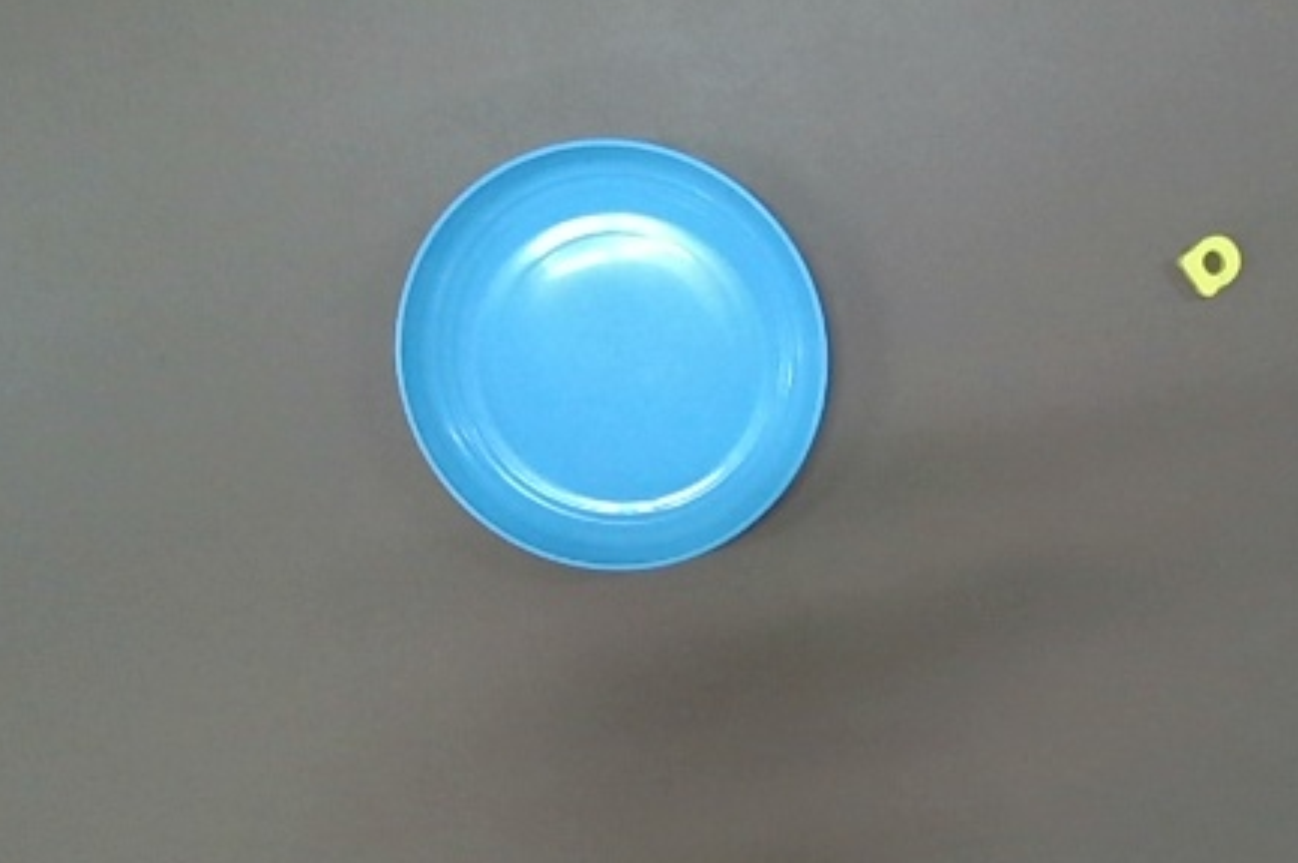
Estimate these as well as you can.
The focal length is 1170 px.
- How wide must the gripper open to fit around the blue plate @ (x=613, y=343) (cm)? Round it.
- ~20 cm.
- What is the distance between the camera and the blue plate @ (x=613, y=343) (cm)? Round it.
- ~55 cm.
